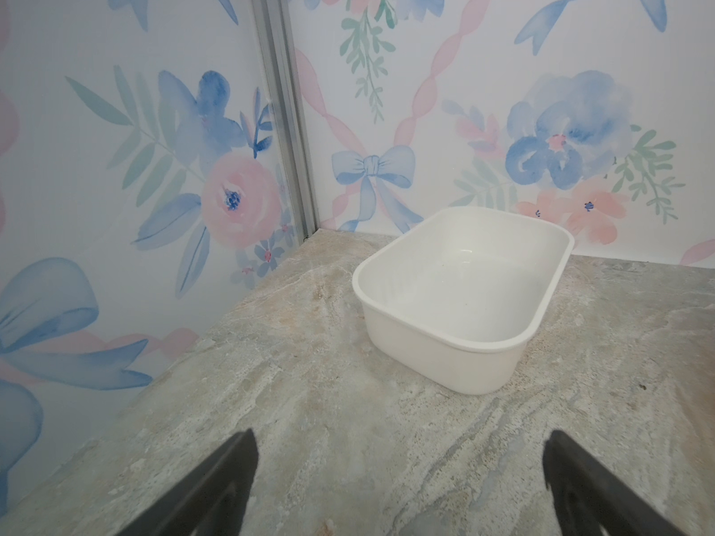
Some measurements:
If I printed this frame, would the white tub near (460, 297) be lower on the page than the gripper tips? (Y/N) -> N
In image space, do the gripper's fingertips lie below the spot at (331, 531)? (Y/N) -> N
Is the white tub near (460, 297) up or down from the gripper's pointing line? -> down
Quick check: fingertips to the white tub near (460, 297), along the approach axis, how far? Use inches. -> 10
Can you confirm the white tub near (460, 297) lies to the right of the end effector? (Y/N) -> Y
